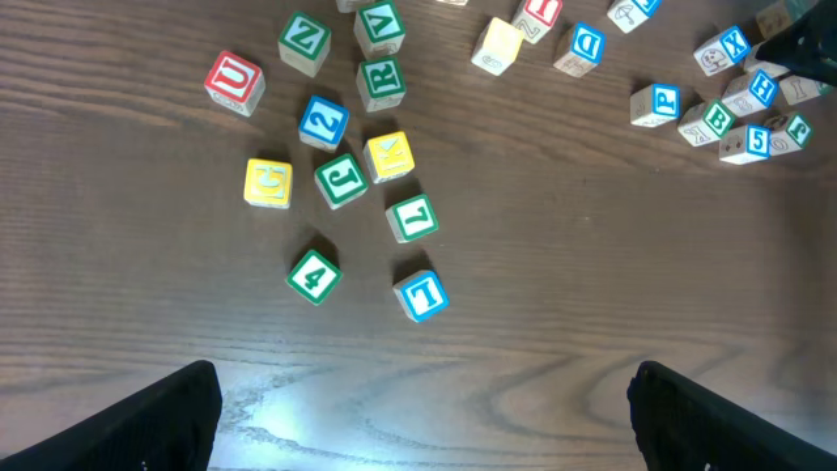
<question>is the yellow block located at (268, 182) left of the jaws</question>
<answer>Yep.</answer>
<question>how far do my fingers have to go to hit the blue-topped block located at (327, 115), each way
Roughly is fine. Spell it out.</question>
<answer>Left: seven centimetres, then up: one centimetre, then forward: twenty-five centimetres.</answer>
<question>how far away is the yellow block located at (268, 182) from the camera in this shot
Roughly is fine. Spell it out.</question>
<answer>Thirty centimetres.</answer>
